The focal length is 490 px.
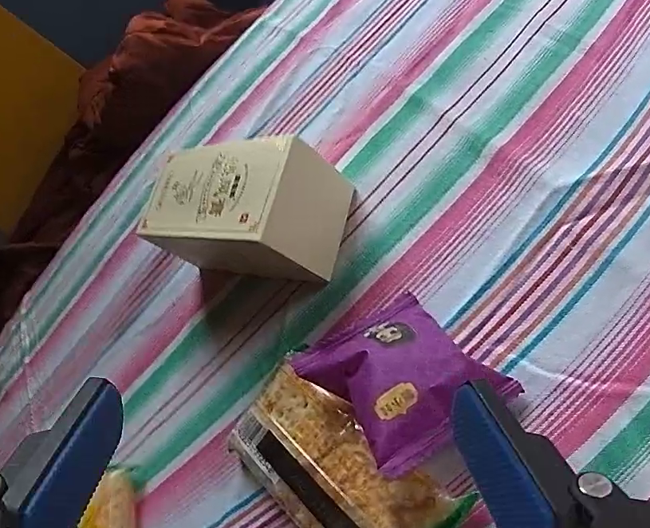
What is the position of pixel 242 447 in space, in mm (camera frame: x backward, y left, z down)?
(-198, 34, 79)

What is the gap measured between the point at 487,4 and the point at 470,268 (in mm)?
156

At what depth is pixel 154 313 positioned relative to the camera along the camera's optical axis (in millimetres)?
294

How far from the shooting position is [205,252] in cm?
24.2

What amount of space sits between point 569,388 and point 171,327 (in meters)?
0.218

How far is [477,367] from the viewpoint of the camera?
0.157m

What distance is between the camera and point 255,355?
0.238 m

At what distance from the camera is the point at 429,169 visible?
0.729 feet

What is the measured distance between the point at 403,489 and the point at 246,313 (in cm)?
12.9

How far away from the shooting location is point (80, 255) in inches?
14.89

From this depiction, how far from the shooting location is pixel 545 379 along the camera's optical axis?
0.159 m

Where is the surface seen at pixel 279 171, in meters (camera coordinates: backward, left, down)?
(-0.203, 0.019, -0.039)

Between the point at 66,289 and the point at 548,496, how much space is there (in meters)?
0.395

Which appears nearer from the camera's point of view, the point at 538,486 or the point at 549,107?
the point at 538,486

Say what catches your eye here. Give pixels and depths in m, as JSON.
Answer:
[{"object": "purple pouch", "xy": [397, 380], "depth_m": 0.155}, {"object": "cracker pack", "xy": [345, 487], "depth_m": 0.164}, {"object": "cream box", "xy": [250, 220], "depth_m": 0.202}]

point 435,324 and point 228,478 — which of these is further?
point 228,478

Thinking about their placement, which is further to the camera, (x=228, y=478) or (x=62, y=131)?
(x=62, y=131)

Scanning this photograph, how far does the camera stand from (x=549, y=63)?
204mm
